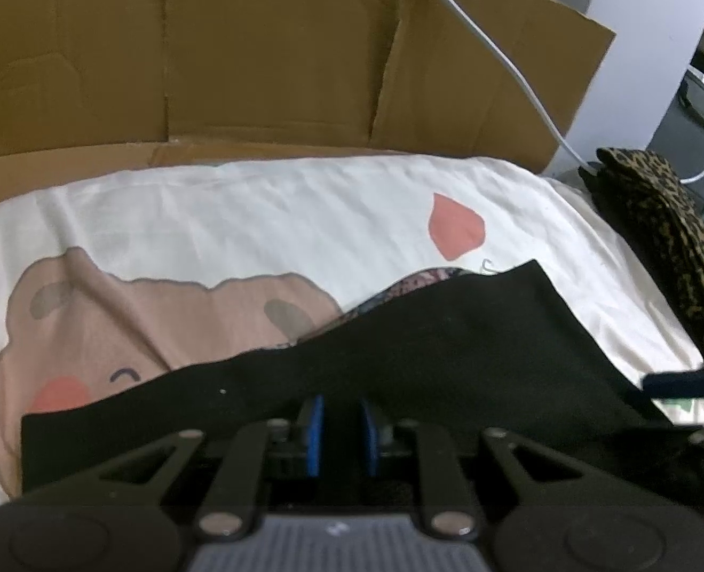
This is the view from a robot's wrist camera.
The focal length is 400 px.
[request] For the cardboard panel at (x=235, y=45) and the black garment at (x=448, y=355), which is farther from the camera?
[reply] That's the cardboard panel.
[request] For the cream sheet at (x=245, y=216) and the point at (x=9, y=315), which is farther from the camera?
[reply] That's the cream sheet at (x=245, y=216).
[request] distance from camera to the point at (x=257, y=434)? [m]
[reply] It's about 0.092 m away.
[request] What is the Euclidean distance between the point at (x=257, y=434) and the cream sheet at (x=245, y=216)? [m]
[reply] Around 0.184 m, point to point.
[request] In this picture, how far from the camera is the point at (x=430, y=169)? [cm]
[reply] It's roughly 33.4 cm from the lens.
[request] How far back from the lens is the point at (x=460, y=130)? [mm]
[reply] I'd say 363 mm.
